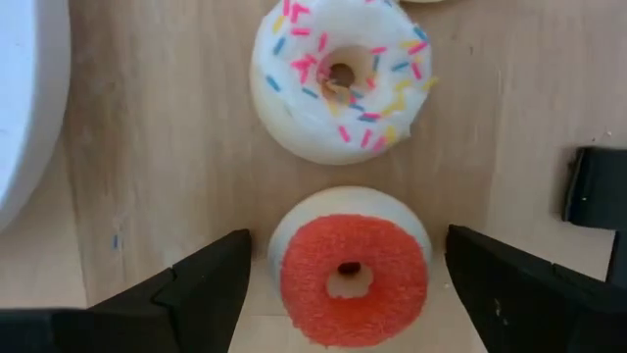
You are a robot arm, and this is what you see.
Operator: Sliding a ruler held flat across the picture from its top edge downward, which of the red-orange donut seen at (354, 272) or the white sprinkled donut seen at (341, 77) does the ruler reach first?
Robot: the white sprinkled donut
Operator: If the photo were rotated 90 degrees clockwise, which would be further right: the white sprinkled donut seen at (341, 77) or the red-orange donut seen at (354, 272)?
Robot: the white sprinkled donut
